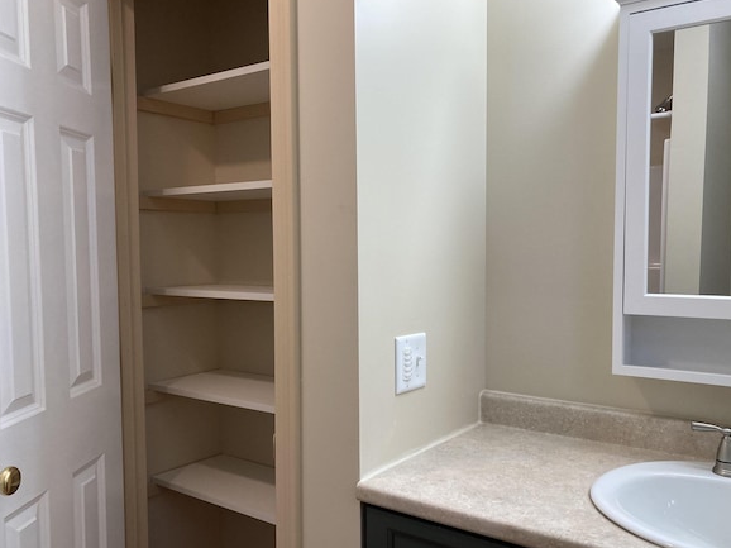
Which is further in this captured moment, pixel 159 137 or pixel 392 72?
pixel 159 137

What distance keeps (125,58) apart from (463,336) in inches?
48.1

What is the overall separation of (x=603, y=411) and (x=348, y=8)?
111cm

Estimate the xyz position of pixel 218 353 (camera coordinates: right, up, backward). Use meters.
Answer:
(-0.52, -0.28, -2.32)

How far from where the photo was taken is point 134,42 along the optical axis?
6.27 feet

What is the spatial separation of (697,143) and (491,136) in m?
0.55

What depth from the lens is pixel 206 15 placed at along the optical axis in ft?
7.50

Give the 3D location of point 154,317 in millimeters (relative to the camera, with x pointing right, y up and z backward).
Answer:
(-671, -137, -2086)

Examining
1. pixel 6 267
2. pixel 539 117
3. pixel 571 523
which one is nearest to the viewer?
pixel 571 523

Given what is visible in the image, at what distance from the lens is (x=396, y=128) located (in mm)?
1457

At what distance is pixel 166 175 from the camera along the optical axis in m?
2.13

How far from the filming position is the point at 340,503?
1412 millimetres

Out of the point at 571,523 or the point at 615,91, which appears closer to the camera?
the point at 571,523

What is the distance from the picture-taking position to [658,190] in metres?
1.42

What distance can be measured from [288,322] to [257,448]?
3.04ft

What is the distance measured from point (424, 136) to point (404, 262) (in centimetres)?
31

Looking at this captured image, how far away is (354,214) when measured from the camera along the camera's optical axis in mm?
1357

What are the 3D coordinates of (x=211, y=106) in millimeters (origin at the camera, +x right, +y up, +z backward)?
(-509, 553, -2184)

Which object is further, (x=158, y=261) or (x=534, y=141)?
(x=158, y=261)

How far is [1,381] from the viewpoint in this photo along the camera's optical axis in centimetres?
138

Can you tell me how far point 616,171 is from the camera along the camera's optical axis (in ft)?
4.82

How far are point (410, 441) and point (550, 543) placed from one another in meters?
0.48

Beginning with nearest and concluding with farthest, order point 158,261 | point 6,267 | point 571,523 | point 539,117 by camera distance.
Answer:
point 571,523
point 6,267
point 539,117
point 158,261
